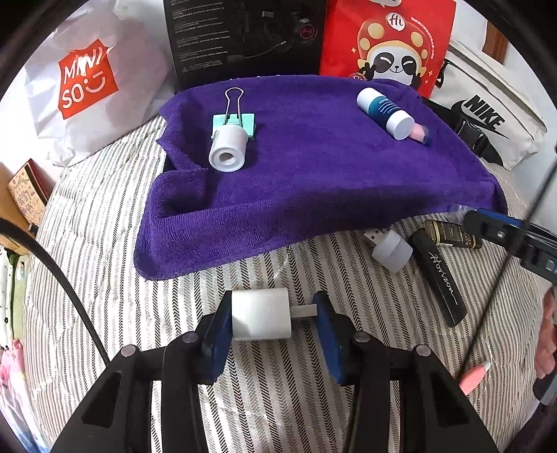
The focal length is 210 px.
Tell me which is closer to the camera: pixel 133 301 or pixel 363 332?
pixel 363 332

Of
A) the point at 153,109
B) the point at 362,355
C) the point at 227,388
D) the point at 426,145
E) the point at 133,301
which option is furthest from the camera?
the point at 153,109

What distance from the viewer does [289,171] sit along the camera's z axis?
0.551 feet

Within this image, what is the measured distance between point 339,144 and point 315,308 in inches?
6.29

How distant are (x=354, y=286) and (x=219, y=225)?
91 mm

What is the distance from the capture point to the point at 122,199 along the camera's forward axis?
16.5 cm

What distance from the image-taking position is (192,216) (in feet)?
0.352

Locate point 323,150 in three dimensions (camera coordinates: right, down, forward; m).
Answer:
(0.046, -0.086, 0.183)

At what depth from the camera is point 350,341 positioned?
74 mm

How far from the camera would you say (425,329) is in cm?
11.2

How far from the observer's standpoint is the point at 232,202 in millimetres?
152

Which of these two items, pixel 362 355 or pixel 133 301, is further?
pixel 133 301

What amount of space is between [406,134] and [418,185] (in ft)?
0.419

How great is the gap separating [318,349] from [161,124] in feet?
0.997

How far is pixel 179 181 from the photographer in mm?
127

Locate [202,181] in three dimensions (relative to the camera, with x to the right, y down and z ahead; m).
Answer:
(-0.053, -0.044, 0.145)

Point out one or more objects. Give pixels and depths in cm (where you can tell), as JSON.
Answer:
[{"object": "blue-and-white bottle", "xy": [386, 112], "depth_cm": 18.5}, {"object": "white plug adapter", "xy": [261, 319], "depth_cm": 9.6}, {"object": "grey-capped plug", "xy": [392, 249], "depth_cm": 12.0}, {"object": "purple towel", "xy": [313, 167], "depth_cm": 17.0}, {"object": "red panda bag", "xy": [386, 42]}, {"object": "white roll", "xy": [228, 148], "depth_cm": 14.8}]

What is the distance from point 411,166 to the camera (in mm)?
180
